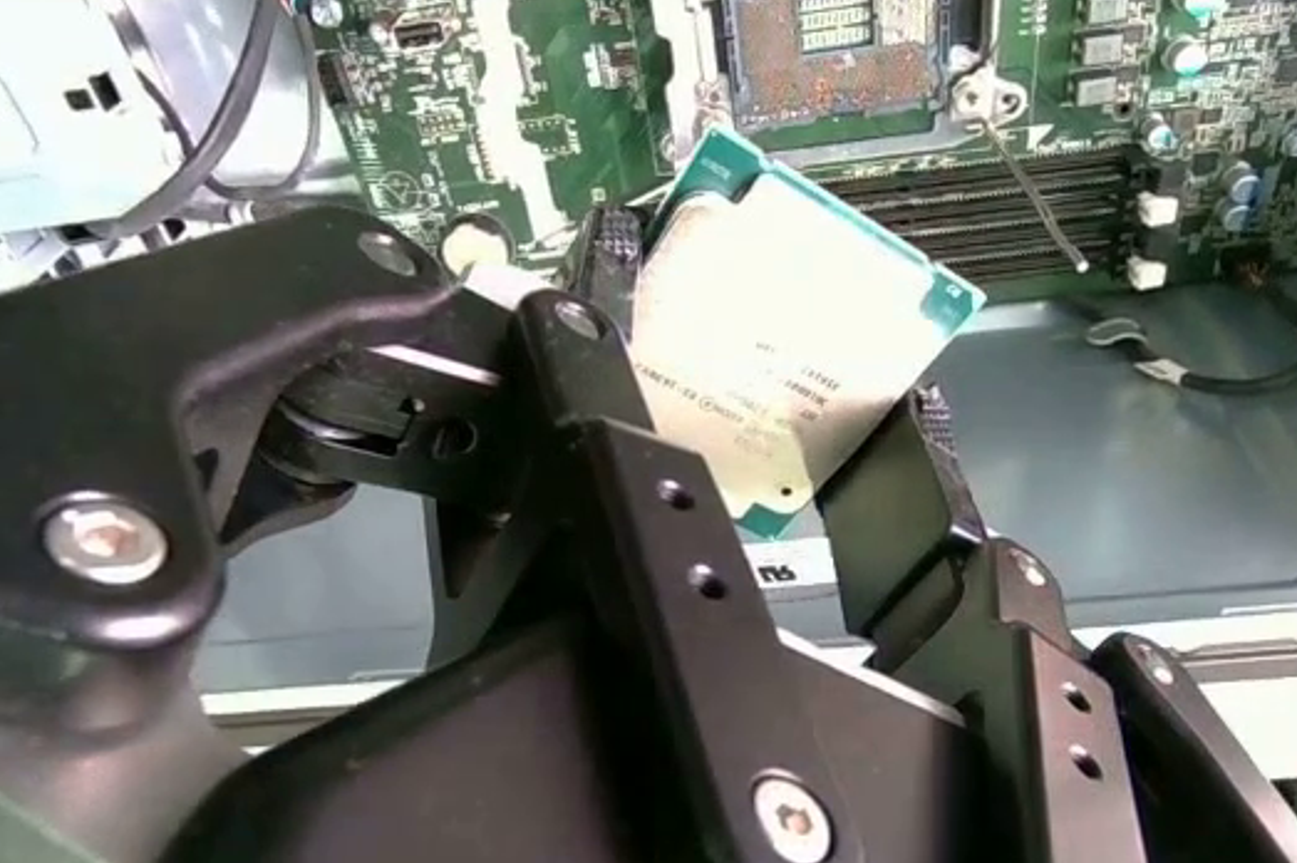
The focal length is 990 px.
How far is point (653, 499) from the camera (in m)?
0.09
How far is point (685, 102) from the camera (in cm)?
26.7
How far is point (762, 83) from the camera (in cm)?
26.7
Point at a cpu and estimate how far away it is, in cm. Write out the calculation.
Location: (794, 308)
Endpoints: (651, 223), (877, 425)
Size in the image = sqrt((877 - 651)^2 + (425 - 223)^2) = 303 px
Actual size ≈ 4.6 cm
Distance = focal length * actual size / size in the image = 990 * 4.6 / 303 = 15.0 cm
